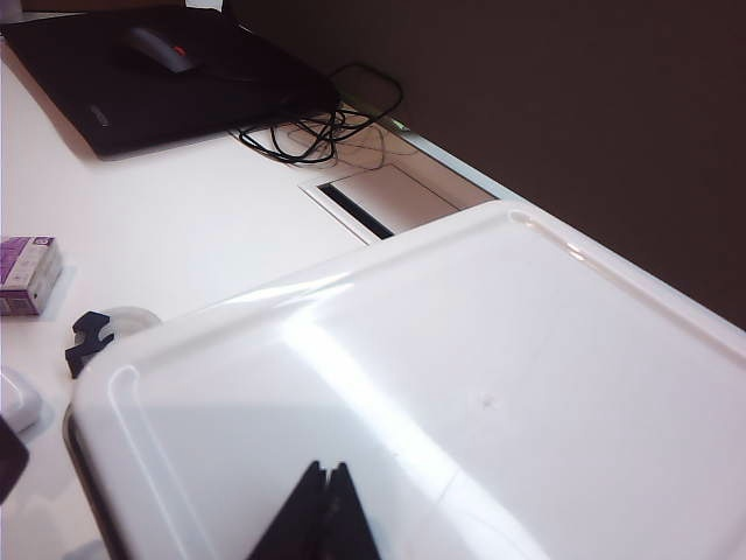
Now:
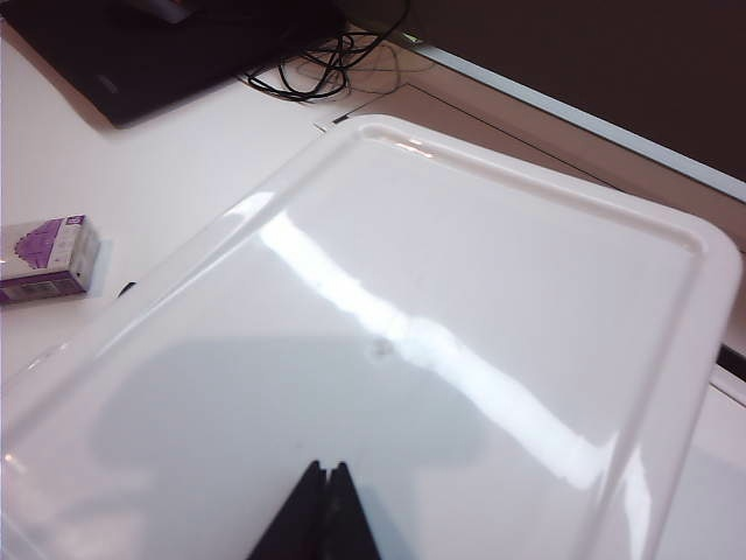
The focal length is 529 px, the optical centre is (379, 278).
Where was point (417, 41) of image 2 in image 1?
[404, 128]
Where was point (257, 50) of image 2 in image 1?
[252, 111]
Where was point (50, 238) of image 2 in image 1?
[14, 255]
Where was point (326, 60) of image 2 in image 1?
[318, 130]
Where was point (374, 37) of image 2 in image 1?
[366, 119]
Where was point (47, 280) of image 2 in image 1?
[1, 297]
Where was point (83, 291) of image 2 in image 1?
[36, 313]
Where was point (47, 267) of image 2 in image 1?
[4, 284]
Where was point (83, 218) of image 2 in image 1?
[51, 240]
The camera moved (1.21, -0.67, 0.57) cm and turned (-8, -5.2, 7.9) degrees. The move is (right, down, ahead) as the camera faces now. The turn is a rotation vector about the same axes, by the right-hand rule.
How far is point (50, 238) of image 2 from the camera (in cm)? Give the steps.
Same point in image 1: (14, 255)
Lens distortion: small
Without the rotation = (14, 255) rotated by (8, 5.2, -7.9) degrees = (73, 229)
Parallax in x = 73 − 50 = 23 px
Pixels from centre = 73 − 379 = -306 px
Depth = (focal length × move right − pixels from centre × move ahead) ÷ parallax = (529 × 1.21 − (-306) × 0.57) ÷ 23 = (640.09 − (-174.42)) ÷ 23 = 814.51 ÷ 23 = 35.4 cm
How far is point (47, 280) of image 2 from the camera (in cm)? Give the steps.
Same point in image 1: (1, 297)
Lens distortion: small
Without the rotation = (1, 297) rotated by (8, 5.2, -7.9) degrees = (71, 270)
Parallax in x = 71 − 47 = 24 px
Pixels from centre = 71 − 379 = -308 px
Depth = (focal length × move right − pixels from centre × move ahead) ÷ parallax = (529 × 1.21 − (-308) × 0.57) ÷ 24 = (640.09 − (-175.56)) ÷ 24 = 815.65 ÷ 24 = 34.0 cm
